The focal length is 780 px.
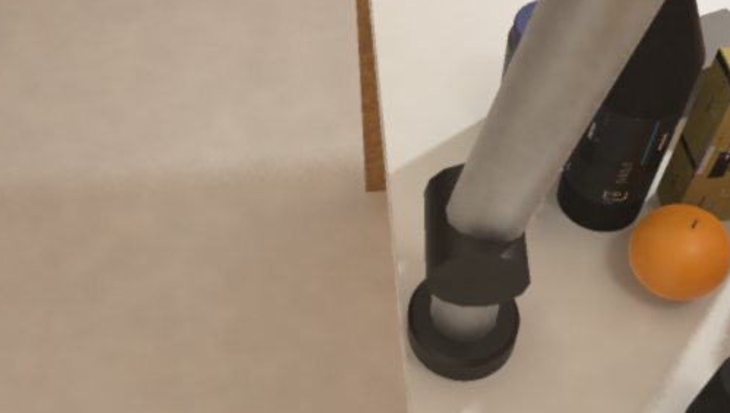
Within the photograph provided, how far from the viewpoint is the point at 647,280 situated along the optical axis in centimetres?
63.5

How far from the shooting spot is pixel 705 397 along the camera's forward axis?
55.9 cm

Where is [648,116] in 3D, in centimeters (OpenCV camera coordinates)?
(21.0, -6.7, 58.0)

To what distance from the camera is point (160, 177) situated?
5.872ft

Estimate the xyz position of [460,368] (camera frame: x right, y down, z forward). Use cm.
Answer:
(7.3, 12.4, 60.2)

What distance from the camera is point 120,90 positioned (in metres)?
1.961

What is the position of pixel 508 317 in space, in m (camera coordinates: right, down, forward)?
(0.113, 0.087, 0.619)

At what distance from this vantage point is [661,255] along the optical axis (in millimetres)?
617

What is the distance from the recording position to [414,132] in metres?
0.780

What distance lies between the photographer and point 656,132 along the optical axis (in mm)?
596

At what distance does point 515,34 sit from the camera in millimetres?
670

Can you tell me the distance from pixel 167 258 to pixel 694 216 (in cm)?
124.6

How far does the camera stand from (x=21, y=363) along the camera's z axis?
1.527 meters
